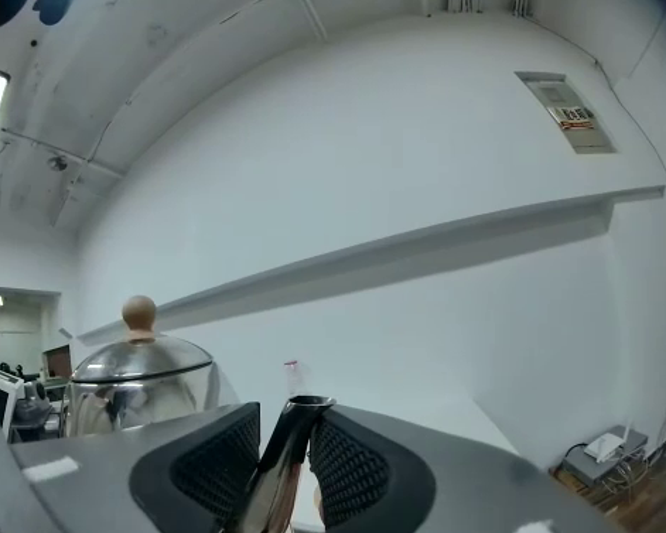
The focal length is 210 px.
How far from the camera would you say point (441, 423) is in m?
0.700

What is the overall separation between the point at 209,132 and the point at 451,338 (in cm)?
176.0

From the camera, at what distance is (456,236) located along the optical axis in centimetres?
84.4

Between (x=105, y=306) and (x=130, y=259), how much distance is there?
66.4 cm

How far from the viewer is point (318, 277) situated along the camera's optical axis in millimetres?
953

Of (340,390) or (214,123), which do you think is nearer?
(340,390)

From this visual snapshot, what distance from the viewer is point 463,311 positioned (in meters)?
0.783

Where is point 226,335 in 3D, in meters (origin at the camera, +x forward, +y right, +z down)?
(1.019, -0.571, 0.371)

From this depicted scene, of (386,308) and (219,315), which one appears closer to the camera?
(386,308)

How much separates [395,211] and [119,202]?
8.001ft

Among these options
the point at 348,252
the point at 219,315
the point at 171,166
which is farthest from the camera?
the point at 171,166

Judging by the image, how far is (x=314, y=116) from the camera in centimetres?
95.8

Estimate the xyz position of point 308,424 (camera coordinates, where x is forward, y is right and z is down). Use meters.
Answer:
(0.081, -0.008, 0.072)

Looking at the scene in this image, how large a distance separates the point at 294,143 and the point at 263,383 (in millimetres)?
1179

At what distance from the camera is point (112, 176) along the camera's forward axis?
151.8cm

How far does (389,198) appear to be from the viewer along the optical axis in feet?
2.567

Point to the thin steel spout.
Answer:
(263,487)

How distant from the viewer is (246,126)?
3.542 feet
